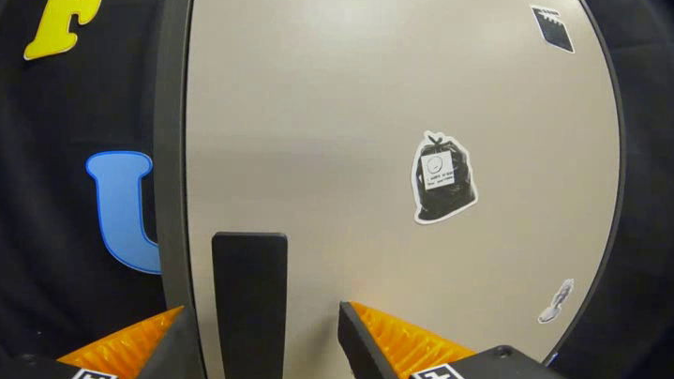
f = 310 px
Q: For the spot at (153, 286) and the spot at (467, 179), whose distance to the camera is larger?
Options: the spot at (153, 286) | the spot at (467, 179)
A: the spot at (153, 286)
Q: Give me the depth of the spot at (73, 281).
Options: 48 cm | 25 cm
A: 48 cm
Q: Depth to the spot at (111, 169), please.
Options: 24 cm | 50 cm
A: 50 cm
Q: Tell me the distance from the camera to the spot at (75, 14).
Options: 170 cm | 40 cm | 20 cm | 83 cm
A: 40 cm
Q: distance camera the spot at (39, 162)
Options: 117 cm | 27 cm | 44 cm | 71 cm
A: 44 cm
